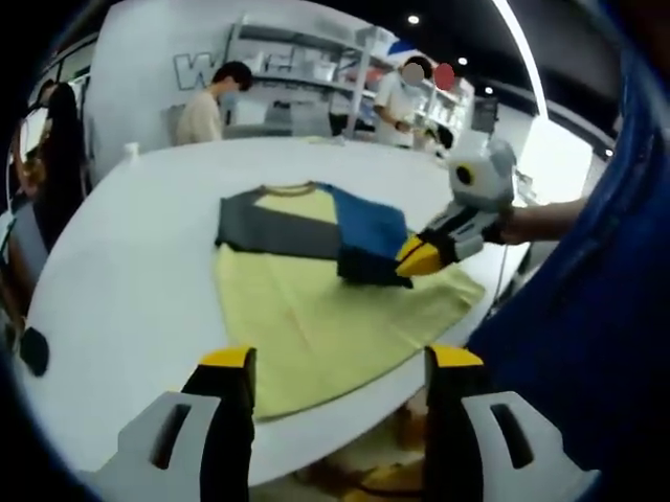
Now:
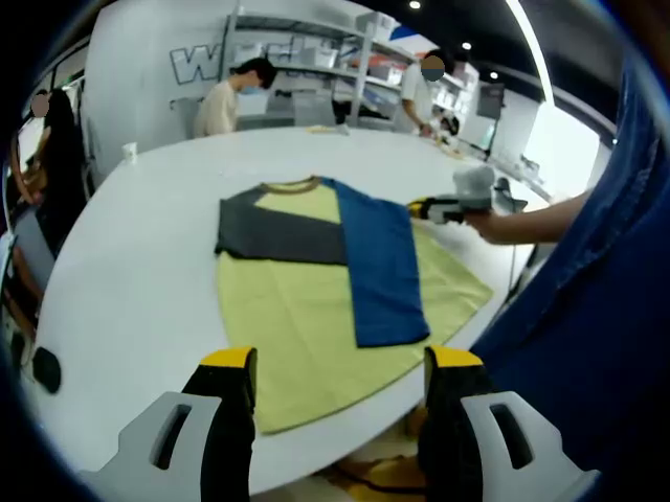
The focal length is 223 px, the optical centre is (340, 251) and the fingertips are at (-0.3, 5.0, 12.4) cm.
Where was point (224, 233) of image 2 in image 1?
[224, 228]
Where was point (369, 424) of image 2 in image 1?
[366, 413]
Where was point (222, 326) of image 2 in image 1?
[220, 314]
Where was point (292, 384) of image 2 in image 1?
[290, 370]
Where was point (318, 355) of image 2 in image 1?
[316, 343]
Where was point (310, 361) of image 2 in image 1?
[307, 348]
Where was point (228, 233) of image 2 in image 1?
[229, 228]
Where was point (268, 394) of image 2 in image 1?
[266, 380]
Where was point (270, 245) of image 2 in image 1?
[269, 240]
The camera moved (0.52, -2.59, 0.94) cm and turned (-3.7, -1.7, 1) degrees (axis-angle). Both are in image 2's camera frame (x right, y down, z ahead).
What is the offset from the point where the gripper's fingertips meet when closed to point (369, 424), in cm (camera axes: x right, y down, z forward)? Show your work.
In image 1: (366, 413)
Lens distortion: too large to triangulate
Estimated depth ≈ 15.8 cm
Right of the camera ≈ 2.6 cm
Down from the camera ≈ 15.8 cm
From the fingertips = (right, down, depth) - fingertips = (2.6, 15.8, 15.8) - (-0.3, 5.0, 12.4) = (2.9, 10.8, 3.4) cm
Between the fingers? no
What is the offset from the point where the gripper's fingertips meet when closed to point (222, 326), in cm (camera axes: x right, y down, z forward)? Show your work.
In image 1: (220, 314)
Lens distortion: too large to triangulate
Estimated depth ≈ 20.9 cm
Right of the camera ≈ -12.9 cm
Down from the camera ≈ 8.2 cm
From the fingertips = (right, down, depth) - fingertips = (-12.9, 8.2, 20.9) - (-0.3, 5.0, 12.4) = (-12.6, 3.2, 8.5) cm
Between the fingers? no
